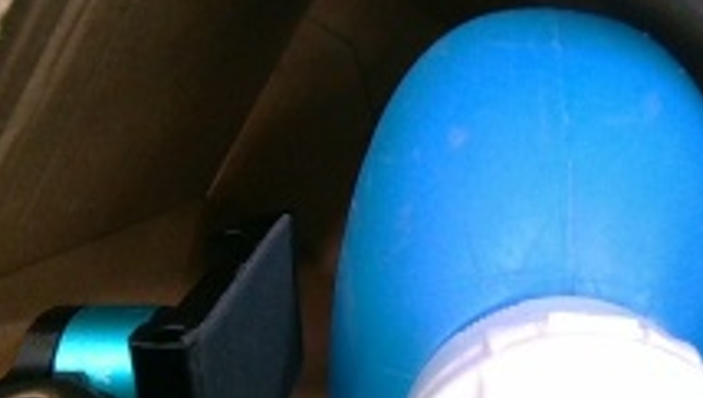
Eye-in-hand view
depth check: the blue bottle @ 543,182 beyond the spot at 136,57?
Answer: No.
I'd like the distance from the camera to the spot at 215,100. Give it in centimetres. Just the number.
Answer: 19.7
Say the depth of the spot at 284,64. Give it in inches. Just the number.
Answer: 9.6
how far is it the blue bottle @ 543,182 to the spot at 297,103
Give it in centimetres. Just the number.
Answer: 17.5
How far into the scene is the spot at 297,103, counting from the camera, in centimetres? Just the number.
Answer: 24.6
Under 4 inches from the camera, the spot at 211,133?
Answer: No.
